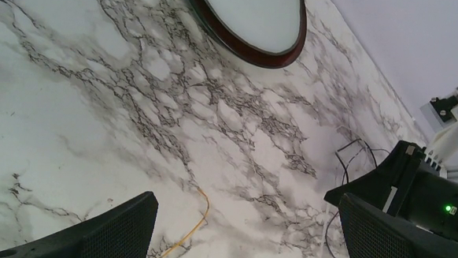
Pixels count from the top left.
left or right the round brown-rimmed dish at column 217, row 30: left
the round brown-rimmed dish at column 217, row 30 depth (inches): 12.1
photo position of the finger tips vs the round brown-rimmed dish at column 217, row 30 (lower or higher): lower
